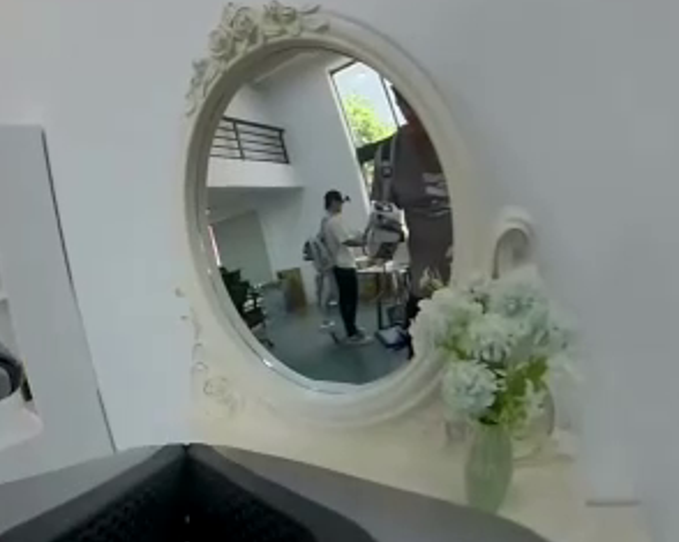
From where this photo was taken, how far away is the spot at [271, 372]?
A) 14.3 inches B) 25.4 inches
B) 25.4 inches
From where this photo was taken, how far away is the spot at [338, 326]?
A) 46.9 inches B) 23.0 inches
B) 23.0 inches
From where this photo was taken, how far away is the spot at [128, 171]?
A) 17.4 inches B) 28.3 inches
B) 28.3 inches
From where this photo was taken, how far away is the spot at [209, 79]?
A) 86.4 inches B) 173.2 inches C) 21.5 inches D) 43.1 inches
C) 21.5 inches
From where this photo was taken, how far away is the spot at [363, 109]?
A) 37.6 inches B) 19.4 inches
B) 19.4 inches
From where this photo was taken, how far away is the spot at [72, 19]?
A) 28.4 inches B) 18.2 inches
A) 28.4 inches
